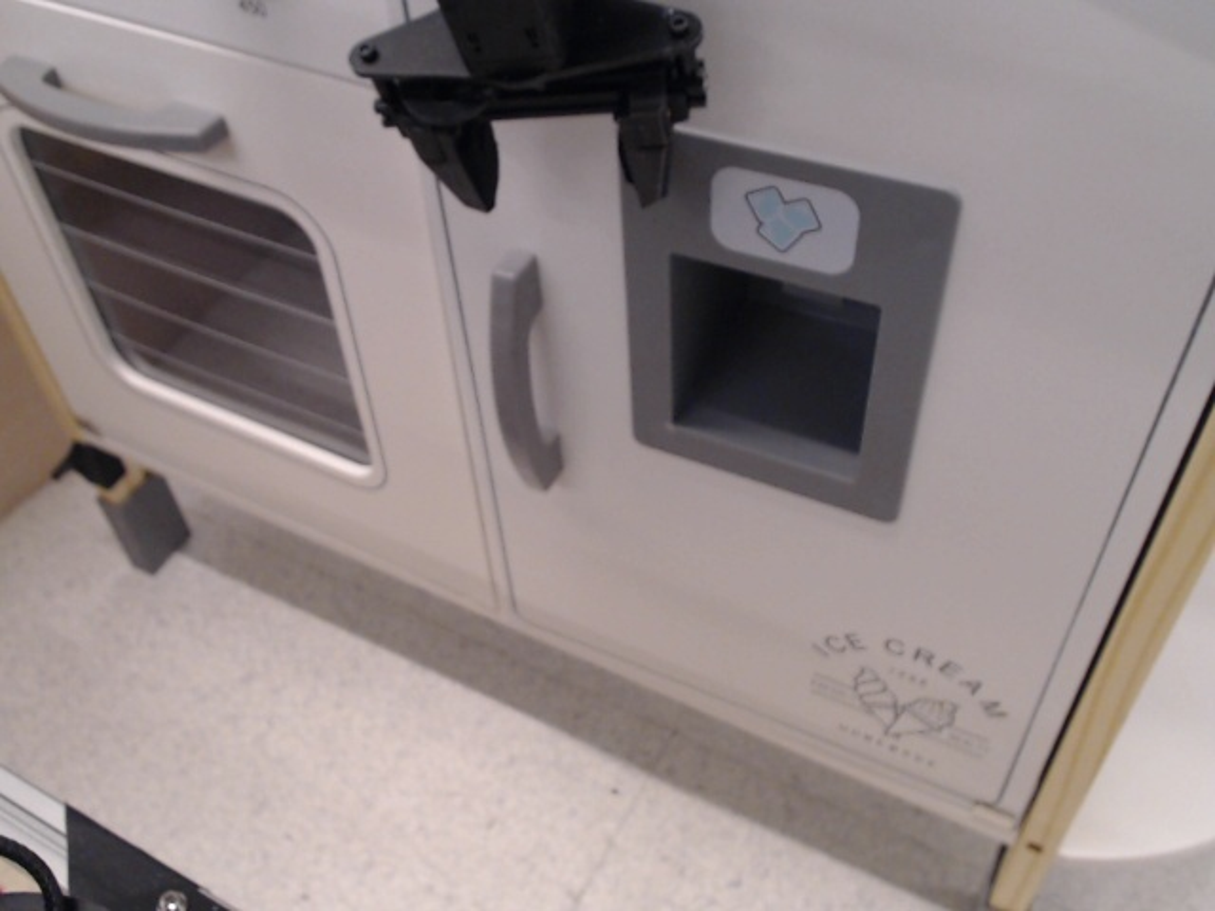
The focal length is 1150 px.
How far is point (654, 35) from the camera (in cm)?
32.3
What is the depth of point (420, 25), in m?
0.341
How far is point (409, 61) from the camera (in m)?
0.336
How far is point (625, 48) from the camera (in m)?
0.323
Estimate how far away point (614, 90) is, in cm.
34.1
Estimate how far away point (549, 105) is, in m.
0.347
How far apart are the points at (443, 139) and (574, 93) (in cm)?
4.3
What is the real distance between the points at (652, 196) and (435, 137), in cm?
7.1
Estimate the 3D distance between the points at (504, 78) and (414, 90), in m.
0.034
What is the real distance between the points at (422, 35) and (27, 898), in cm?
24.9
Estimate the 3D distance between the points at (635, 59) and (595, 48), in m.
0.013
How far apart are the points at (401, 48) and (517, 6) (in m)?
0.053
